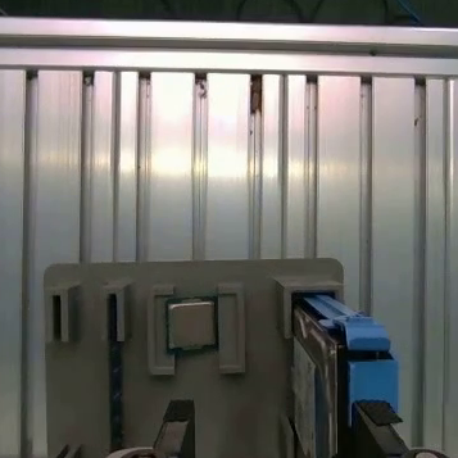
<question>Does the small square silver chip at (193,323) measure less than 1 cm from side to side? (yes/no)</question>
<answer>no</answer>
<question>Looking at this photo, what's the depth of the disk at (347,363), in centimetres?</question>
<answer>20.6</answer>
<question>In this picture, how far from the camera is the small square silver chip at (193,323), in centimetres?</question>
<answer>34.4</answer>
